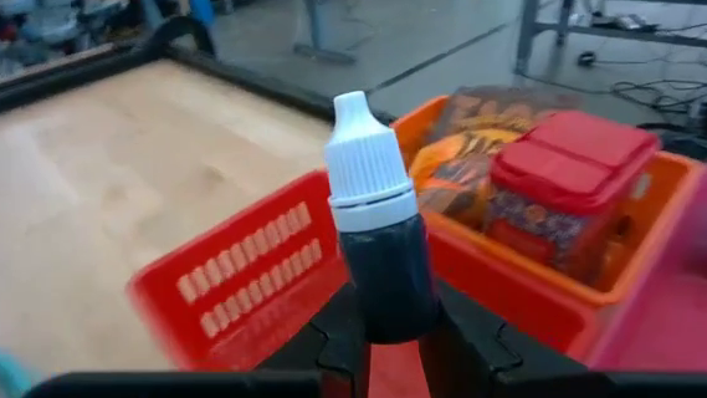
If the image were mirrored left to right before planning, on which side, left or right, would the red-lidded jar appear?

Left

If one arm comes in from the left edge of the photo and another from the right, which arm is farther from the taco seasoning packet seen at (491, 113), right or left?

Left

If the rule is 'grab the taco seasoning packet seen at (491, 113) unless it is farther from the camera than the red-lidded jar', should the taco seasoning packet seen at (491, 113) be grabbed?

No

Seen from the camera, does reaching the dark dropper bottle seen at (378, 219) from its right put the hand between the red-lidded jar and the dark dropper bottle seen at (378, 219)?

Yes

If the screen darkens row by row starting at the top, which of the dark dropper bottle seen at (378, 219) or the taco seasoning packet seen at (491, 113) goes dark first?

The taco seasoning packet

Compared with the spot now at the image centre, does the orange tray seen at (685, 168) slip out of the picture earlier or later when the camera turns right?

Later

